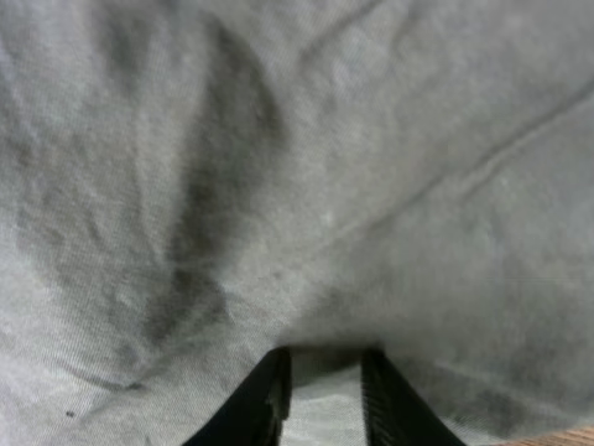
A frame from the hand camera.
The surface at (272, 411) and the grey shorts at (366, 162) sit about 5.2 cm from each other.
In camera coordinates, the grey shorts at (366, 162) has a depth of 8.4 cm.
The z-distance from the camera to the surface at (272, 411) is 7.5 cm.
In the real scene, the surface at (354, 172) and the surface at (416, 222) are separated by 1.7 cm, point to point.
